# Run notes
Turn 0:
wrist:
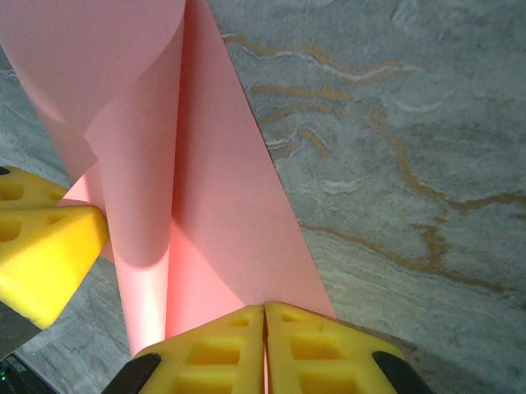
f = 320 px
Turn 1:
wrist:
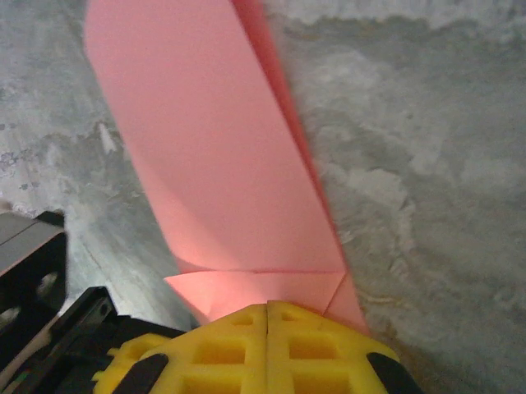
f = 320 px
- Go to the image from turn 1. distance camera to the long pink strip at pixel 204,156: 10.3 cm
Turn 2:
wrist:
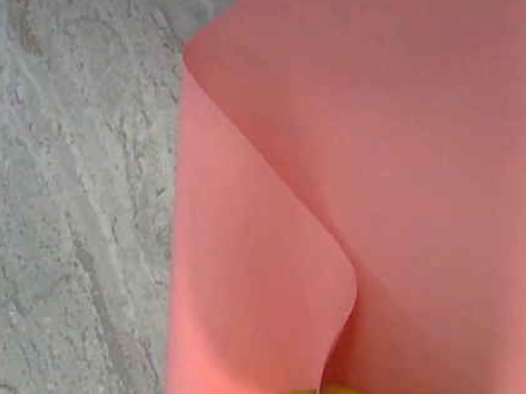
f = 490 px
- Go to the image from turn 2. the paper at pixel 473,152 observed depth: 8.0 cm
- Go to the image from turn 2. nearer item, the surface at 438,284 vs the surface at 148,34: the surface at 438,284
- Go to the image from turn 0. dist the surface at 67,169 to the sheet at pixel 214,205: 8.4 cm
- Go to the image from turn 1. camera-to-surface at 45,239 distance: 11.0 cm
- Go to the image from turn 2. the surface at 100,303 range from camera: 13.3 cm
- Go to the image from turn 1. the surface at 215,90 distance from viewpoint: 9.0 cm
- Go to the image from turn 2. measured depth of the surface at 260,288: 10.1 cm
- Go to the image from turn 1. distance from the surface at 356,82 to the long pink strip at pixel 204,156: 5.7 cm
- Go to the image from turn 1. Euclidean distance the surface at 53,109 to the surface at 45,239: 20.6 cm
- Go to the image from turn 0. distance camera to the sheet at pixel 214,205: 8.9 cm
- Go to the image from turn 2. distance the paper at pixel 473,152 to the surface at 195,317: 6.8 cm
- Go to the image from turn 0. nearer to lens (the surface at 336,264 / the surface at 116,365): the surface at 336,264
